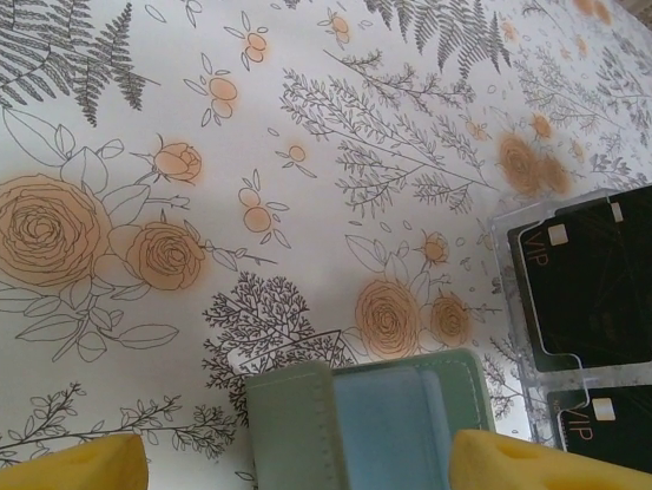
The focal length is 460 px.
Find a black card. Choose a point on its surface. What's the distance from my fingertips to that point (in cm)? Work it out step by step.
Where the fingertips would meet: at (299, 452), depth: about 9.4 cm
Black card: at (581, 298), depth: about 24.4 cm
Forward = object depth - fingertip depth = 24.4 - 9.4 = 15.0 cm
Right of the fingertips: about 15.5 cm
Down from the fingertips: about -2.7 cm
Straight-line distance = sqrt(forward^2 + right^2 + down^2) = sqrt(15.0^2 + 15.5^2 + (-2.7)^2) = 21.7 cm
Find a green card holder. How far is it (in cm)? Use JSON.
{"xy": [308, 431], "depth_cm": 13.3}
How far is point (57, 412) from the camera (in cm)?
14.0
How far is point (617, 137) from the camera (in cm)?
40.3
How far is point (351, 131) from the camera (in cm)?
23.6
